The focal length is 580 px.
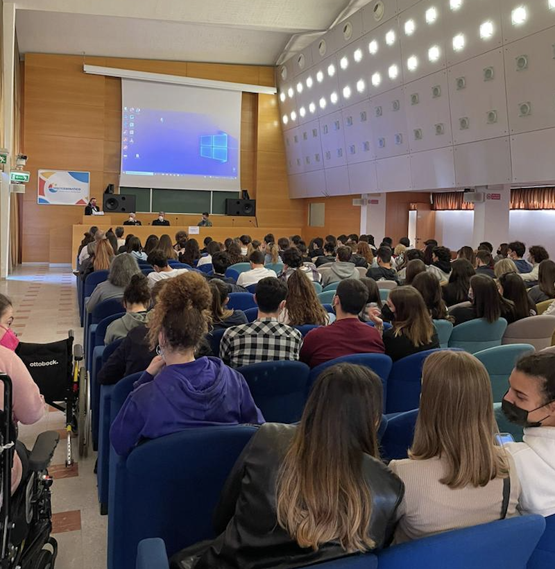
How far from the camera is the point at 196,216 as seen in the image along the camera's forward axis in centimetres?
1838

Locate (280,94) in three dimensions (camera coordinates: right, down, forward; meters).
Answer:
(0.10, -6.08, 18.53)

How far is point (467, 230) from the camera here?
16766 millimetres

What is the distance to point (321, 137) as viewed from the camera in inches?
655

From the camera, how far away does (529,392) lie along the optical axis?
6.39 ft

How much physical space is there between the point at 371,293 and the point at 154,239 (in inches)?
209

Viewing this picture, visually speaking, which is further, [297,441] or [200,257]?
[200,257]

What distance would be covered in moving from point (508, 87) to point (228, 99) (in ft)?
34.6

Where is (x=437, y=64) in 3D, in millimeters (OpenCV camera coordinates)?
(3091, -4258, 11219)

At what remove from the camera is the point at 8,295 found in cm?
1070

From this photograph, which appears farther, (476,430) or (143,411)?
(143,411)

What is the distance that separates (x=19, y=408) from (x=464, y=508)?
172 centimetres

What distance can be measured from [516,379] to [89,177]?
56.3 feet

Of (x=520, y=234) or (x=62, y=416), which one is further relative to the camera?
(x=520, y=234)

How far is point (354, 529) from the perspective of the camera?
4.66 feet

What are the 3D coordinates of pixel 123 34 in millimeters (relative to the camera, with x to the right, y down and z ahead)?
(-4162, -6773, 15719)

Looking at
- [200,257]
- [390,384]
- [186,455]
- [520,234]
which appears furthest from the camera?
[520,234]

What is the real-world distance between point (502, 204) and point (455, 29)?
3.74 m

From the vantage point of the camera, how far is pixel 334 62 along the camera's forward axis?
14.6 metres

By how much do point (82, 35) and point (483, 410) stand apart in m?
16.8

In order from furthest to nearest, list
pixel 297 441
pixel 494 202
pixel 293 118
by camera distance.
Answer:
pixel 293 118
pixel 494 202
pixel 297 441

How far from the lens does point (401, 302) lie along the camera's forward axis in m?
3.68

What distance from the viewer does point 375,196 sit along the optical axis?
16.4 m
